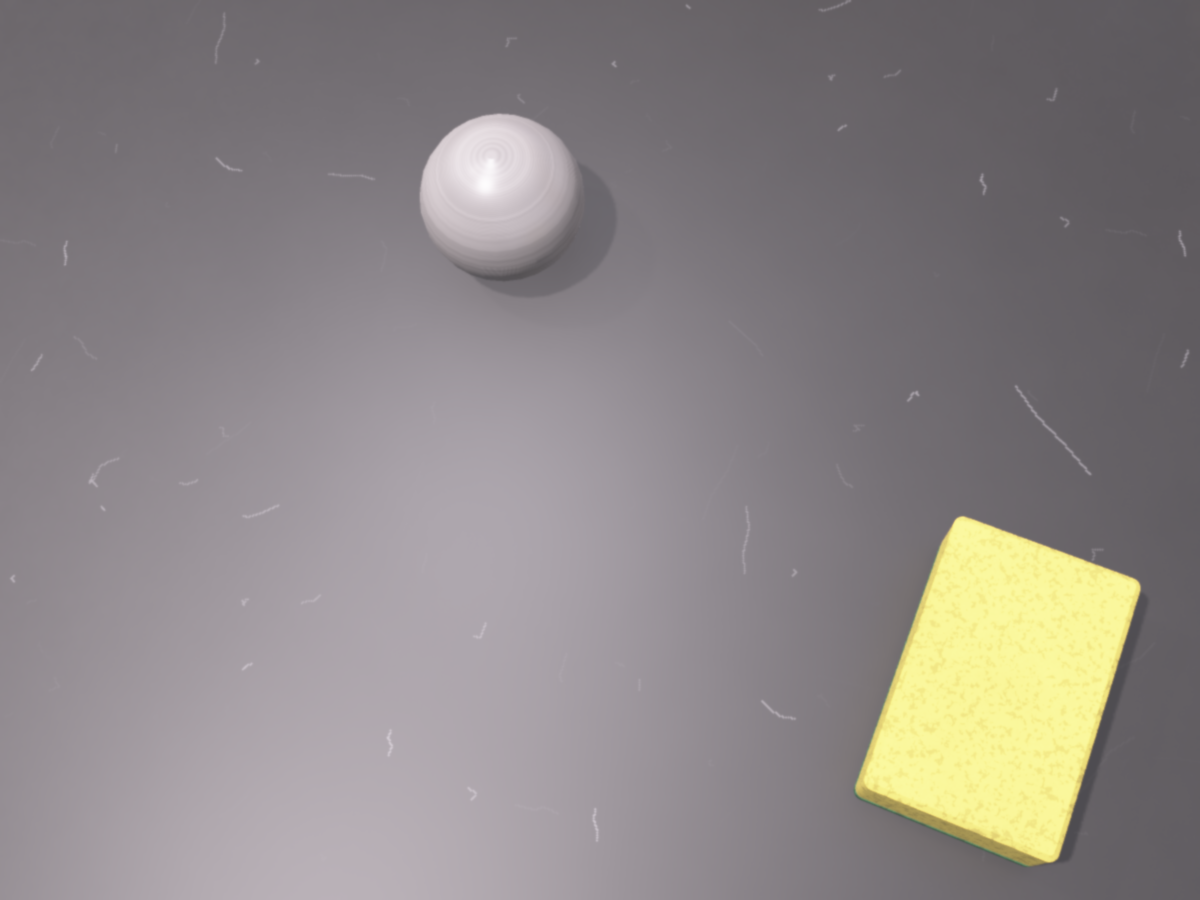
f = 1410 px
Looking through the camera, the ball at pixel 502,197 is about 0.539 m away.
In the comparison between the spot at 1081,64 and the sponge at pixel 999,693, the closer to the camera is the sponge at pixel 999,693.
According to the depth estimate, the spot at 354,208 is 0.613 m from the camera.
